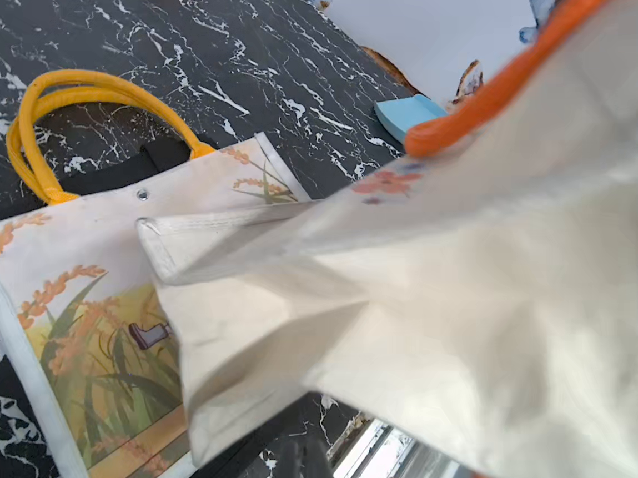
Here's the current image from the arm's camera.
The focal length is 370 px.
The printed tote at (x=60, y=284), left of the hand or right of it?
Left
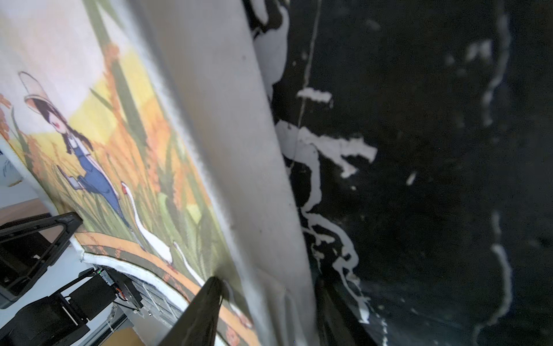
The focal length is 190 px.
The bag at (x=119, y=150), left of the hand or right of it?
Left
